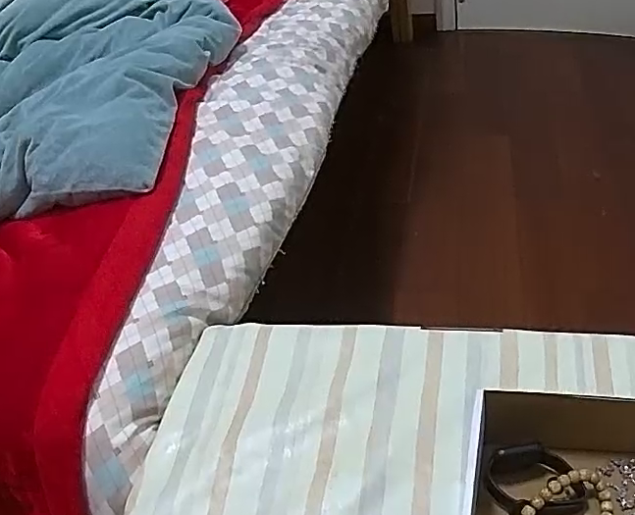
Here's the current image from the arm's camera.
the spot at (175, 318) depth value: 586 millimeters
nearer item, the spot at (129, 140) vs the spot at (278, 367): the spot at (278, 367)
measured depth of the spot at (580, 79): 1823 millimeters
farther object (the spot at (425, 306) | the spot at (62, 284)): the spot at (425, 306)
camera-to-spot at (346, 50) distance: 1160 millimeters
